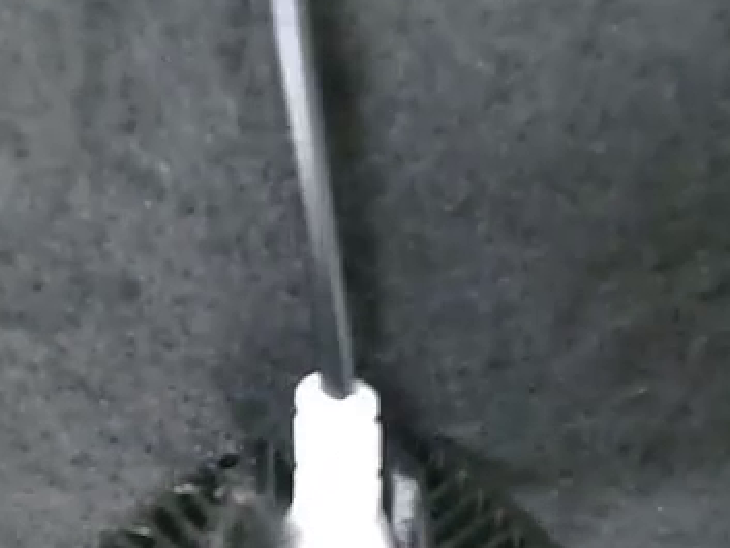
the point at [563, 528] distance to camera (centimeters): 11.6
viewer distance to the table at [728, 172] (centimeters): 9.2
the point at [528, 449] depth (centimeters): 11.0
true distance the point at [528, 449] to the table at [728, 172] (centimeters): 3.8
camera depth of the point at [172, 400] (centimeters): 10.7
